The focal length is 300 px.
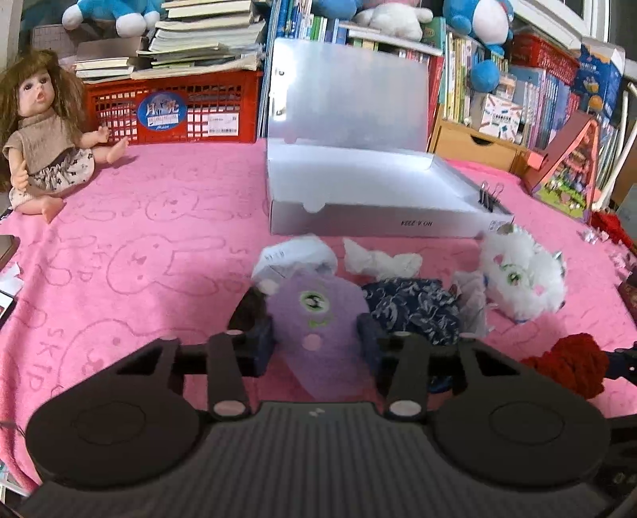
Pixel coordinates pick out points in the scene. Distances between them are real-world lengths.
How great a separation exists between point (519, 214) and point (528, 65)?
49.1 cm

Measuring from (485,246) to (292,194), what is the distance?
8.70 inches

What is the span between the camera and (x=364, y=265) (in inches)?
8.54

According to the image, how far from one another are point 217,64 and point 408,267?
397mm

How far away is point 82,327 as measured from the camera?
154 millimetres

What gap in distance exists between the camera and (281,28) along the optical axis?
42.4 cm

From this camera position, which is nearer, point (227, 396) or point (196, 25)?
point (227, 396)

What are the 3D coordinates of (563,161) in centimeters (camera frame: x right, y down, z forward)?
(55.0, -20.0, 47.1)

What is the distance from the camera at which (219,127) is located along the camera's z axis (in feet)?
1.646

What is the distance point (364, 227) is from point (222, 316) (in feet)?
0.529

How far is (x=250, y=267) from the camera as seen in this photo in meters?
0.235

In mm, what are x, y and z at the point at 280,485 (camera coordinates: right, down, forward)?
(-6, 40, 39)

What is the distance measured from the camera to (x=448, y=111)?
1.974 ft

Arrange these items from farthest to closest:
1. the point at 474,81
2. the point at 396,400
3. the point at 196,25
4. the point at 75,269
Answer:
the point at 474,81 > the point at 196,25 > the point at 75,269 > the point at 396,400

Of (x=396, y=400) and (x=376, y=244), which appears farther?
(x=376, y=244)

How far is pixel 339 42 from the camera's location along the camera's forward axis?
475mm

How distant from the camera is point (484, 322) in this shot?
0.175 m

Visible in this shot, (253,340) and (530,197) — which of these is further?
(530,197)

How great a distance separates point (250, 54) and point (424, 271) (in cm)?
42.5

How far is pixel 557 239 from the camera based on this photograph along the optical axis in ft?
1.255

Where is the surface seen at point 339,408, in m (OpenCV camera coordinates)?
(0.005, 0.036, 0.061)

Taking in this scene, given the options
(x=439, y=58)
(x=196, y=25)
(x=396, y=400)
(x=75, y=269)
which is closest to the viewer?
(x=396, y=400)

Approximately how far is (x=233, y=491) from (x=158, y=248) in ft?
0.791
